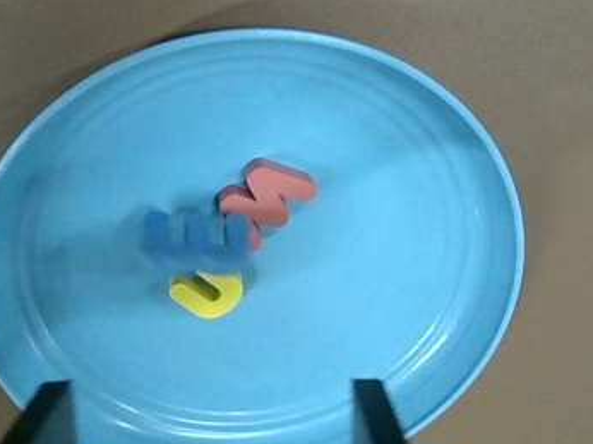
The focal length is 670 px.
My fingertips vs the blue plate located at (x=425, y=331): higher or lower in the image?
Lower.
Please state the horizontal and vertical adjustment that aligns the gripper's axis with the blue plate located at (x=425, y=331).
8.1 cm right and 2.2 cm down.
